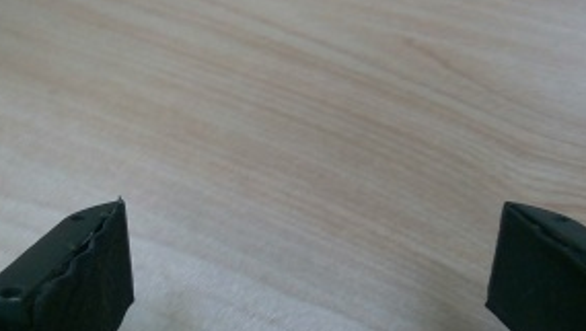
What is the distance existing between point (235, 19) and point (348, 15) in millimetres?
41

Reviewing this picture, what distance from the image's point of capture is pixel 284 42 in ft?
0.528

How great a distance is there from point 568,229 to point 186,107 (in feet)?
0.361

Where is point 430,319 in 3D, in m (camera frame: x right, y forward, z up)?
(0.035, 0.112, -0.039)

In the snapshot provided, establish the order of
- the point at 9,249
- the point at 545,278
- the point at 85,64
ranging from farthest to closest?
the point at 85,64
the point at 9,249
the point at 545,278

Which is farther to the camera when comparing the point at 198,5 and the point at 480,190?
the point at 198,5

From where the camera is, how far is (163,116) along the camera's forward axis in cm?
14.3

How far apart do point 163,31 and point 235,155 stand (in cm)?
6.0

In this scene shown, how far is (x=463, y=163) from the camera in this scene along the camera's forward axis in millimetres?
137

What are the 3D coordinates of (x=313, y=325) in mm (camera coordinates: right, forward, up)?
(5, 111, -41)

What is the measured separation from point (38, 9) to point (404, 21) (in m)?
0.136

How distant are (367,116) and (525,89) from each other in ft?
0.178

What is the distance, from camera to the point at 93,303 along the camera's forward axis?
2.89 inches

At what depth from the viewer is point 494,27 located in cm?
16.7

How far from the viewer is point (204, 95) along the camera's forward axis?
148 mm

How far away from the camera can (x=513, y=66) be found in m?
0.157

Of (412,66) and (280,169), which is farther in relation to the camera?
(412,66)

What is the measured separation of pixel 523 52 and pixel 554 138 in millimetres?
36

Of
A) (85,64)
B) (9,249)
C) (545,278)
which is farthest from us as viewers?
(85,64)

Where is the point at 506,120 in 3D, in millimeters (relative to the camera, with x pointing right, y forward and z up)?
(67, 146, 14)

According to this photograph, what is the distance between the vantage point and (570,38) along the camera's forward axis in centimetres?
16.5

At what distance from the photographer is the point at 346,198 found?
130 millimetres

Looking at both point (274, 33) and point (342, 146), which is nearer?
point (342, 146)
